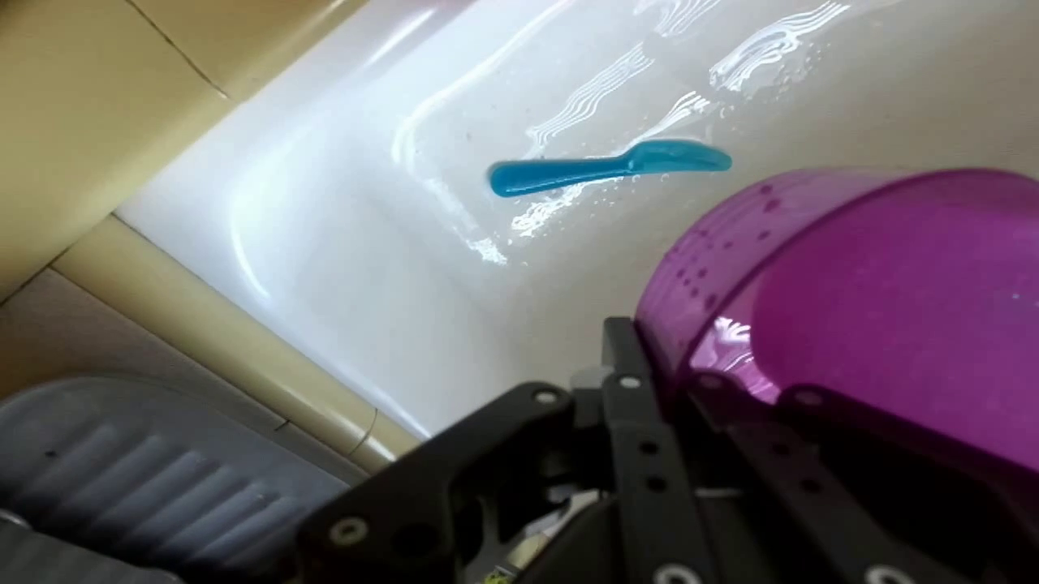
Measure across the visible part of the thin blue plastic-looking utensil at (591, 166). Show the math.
Actual size ~ 16.7 cm
Edge pixels: (490, 179), (721, 151)
Apparent size = sqrt((721 - 490)**2 + (179 - 151)**2) = 233 px
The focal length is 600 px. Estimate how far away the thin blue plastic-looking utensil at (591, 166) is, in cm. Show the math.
Distance = focal length * actual size / apparent size = 600 * 16.7 / 233 = 43.0 cm
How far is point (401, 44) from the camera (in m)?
0.218
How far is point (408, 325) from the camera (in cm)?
34.4
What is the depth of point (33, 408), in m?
0.185
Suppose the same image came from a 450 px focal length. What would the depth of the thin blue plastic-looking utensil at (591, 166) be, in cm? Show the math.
Distance = focal length * actual size / apparent size = 450 * 16.7 / 233 = 32.3 cm
